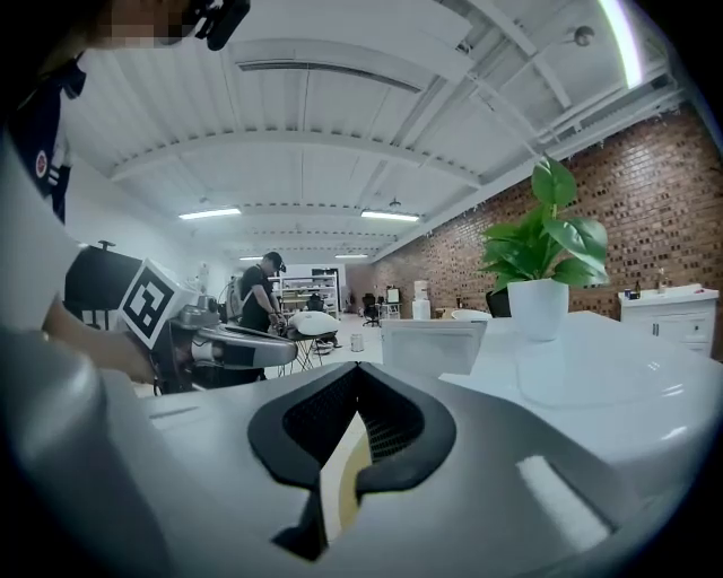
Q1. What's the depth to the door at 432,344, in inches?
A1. 19.2 in.

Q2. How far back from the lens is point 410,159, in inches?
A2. 75.7 in.

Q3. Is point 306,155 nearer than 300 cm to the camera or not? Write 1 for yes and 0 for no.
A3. 1

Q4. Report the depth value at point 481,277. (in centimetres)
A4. 251.1 cm.

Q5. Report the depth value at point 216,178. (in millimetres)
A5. 2015 mm.

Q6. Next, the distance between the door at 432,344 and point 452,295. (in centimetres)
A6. 310.8 cm.

